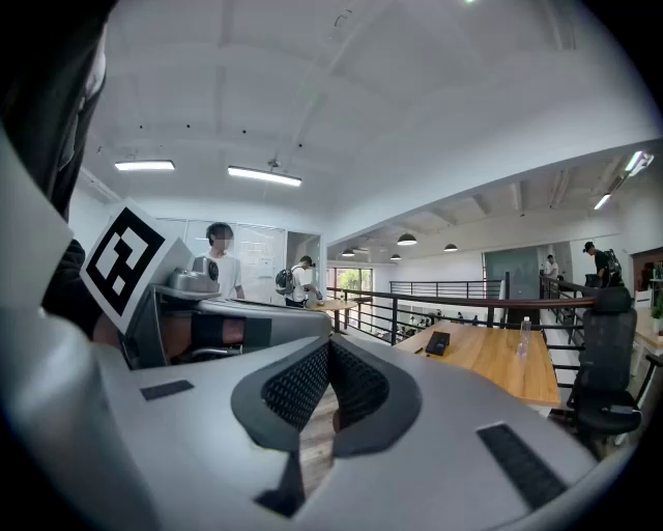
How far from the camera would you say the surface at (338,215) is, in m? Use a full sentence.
Judging by eye, the surface at (338,215) is 3.73 m from the camera.
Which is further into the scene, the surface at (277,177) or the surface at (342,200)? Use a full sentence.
Comparing the surface at (277,177) with the surface at (342,200), the object at greater depth is the surface at (342,200).
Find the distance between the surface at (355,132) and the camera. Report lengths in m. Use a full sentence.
Along the camera's viewing axis, the surface at (355,132) is 2.31 m out.
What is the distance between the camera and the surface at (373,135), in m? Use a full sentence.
The surface at (373,135) appears at a camera distance of 2.34 m.
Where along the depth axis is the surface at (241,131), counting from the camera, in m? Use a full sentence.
Relative to the camera, the surface at (241,131) sits at a depth of 2.05 m.
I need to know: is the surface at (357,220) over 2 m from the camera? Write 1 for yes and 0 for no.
1
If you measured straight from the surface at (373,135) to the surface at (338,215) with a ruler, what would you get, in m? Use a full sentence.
The distance of the surface at (373,135) from the surface at (338,215) is about 1.91 m.
